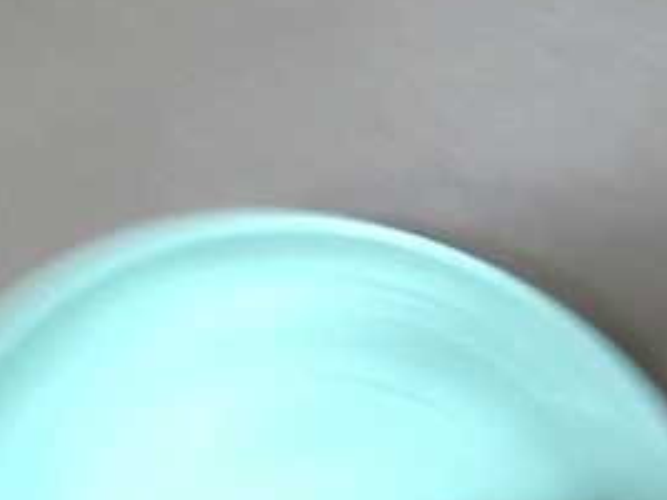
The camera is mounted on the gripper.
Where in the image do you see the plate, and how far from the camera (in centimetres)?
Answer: (123, 491), 23.5 centimetres
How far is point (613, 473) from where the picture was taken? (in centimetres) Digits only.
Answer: 20.3
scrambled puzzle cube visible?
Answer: No
